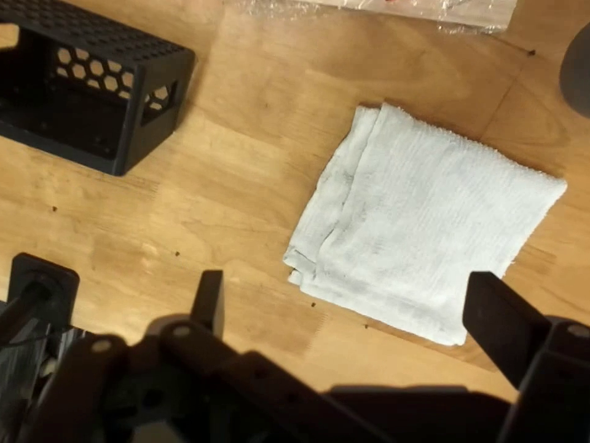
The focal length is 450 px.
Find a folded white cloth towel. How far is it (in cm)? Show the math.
Position in the image: (432, 216)
Opposite edges: (316, 184), (506, 268)
Span in pixels = √((506 - 316)² + (268 - 184)²) = 208 px
Actual span ≈ 20.4 cm
Depth = focal length × actual span / span in pixels = 450 × 20.4 / 208 = 44.1 cm
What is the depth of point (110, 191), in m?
0.468
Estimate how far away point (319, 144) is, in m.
0.424
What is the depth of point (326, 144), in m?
0.424
